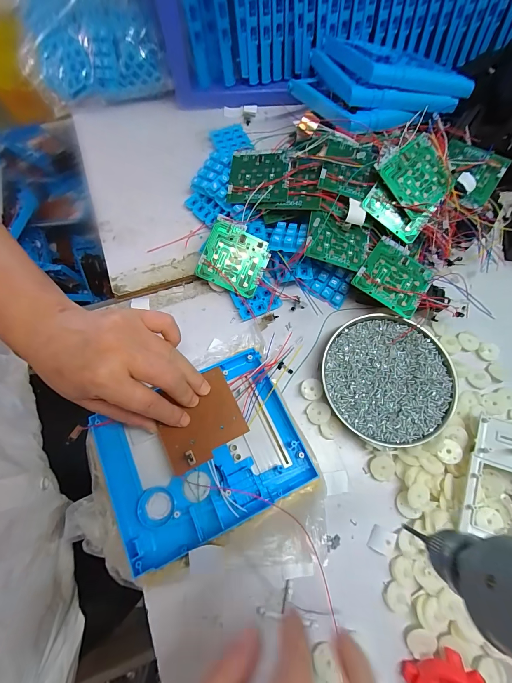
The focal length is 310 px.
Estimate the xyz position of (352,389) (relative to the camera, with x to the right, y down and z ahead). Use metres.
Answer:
(0.103, 0.051, 0.329)

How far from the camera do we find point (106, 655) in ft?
2.50

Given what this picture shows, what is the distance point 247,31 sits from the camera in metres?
0.40

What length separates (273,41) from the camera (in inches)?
16.88

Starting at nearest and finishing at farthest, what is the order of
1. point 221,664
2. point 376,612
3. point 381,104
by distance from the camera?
1. point 221,664
2. point 376,612
3. point 381,104

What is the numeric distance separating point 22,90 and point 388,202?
67.85 inches

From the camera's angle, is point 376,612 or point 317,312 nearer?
point 376,612

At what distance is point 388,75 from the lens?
0.35m

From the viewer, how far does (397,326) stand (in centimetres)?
34.2

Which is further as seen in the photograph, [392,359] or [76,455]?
[76,455]

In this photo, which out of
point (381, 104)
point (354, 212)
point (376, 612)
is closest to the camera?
point (376, 612)

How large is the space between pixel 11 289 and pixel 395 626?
437 mm

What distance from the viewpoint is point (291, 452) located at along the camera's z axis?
28.0 centimetres

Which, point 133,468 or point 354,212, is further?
point 354,212

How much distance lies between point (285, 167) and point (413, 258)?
0.18m

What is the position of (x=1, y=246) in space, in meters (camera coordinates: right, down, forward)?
(-0.227, -0.085, 0.274)

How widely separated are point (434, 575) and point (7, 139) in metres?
1.14

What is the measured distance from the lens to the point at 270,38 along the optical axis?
415 millimetres

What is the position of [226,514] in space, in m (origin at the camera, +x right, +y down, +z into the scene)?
(-0.024, 0.143, 0.255)

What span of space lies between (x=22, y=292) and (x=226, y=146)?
0.33 meters

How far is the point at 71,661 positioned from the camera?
0.31 m

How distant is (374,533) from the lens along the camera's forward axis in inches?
11.31

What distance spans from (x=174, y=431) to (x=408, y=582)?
0.815 feet
